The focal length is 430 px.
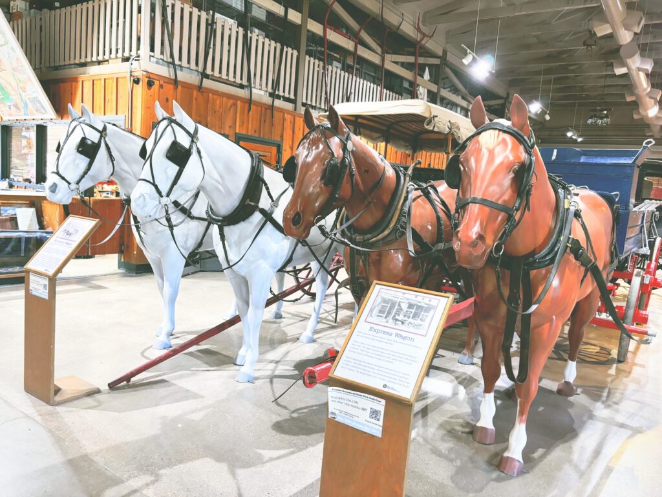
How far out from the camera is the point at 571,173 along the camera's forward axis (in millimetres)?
3980

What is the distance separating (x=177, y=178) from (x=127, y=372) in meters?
1.61

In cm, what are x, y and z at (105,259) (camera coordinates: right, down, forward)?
(-447, 22, 843)

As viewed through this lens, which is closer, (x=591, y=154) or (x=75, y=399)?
(x=75, y=399)

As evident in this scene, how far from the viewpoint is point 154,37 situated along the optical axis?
667 cm

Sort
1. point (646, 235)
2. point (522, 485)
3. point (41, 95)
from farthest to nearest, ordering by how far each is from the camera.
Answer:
point (41, 95) > point (646, 235) > point (522, 485)

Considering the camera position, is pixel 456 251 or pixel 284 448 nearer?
pixel 456 251

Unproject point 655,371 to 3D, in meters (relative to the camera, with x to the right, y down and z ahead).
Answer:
(3.21, 1.21, 4.21)

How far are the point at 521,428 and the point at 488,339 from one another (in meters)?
0.53

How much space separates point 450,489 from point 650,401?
2361 millimetres

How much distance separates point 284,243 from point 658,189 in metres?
6.86

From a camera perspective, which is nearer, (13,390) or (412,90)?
(13,390)

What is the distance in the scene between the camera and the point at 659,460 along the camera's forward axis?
269 centimetres

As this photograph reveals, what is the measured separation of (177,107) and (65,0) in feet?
27.0

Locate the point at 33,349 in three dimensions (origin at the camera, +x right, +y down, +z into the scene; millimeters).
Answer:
(-2075, 701, 2971)

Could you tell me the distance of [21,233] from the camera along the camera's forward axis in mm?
6047

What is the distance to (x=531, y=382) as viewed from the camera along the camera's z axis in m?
2.33

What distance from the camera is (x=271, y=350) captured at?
425 centimetres

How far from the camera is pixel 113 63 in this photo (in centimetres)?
716

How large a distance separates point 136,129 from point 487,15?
8.32 meters

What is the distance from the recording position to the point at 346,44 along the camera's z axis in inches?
402

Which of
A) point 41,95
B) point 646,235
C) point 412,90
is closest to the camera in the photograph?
point 646,235

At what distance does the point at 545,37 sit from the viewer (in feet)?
39.2
